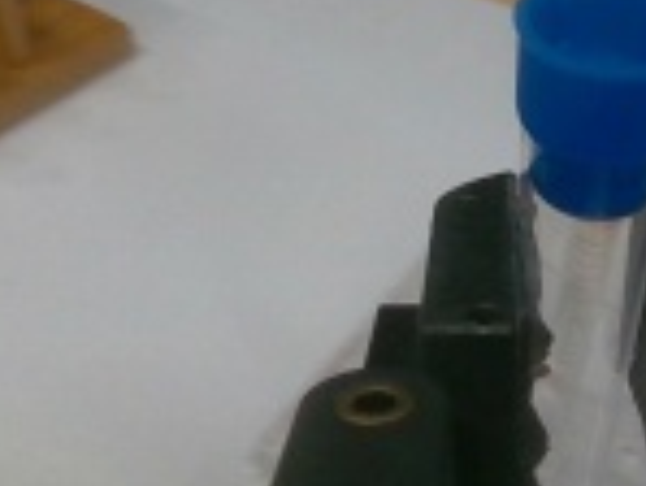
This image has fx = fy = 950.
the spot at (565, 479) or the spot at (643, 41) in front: the spot at (643, 41)
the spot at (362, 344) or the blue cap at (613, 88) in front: the blue cap at (613, 88)
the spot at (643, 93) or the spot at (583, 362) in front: the spot at (643, 93)
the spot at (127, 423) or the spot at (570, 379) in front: the spot at (570, 379)
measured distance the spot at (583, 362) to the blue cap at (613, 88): 0.032 meters
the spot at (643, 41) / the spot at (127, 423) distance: 0.233 meters
